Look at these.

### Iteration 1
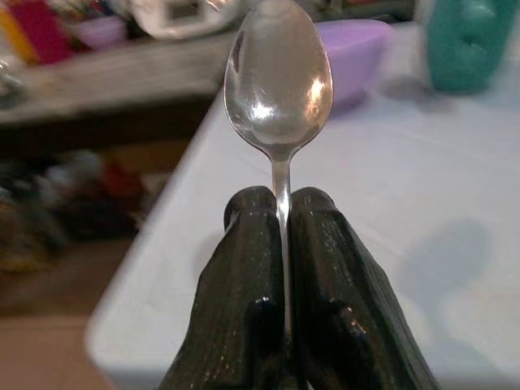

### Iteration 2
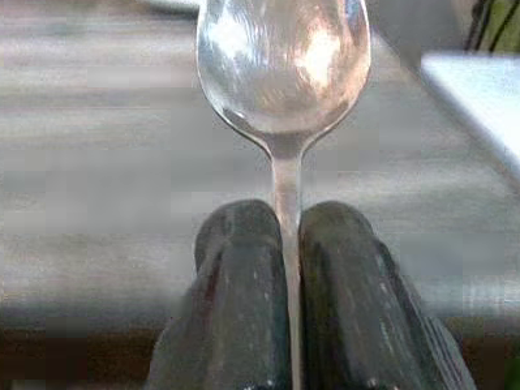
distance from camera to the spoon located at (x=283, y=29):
12.2 cm
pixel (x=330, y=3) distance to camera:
12.1 cm
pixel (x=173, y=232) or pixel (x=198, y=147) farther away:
pixel (x=198, y=147)
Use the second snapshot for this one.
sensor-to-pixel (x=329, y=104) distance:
12.2 cm
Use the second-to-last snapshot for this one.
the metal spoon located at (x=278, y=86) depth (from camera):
11.8 cm
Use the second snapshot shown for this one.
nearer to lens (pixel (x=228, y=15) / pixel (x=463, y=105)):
pixel (x=228, y=15)
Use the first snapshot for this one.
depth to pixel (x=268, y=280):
6.0 cm
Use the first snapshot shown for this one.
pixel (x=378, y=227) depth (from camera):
17.6 cm
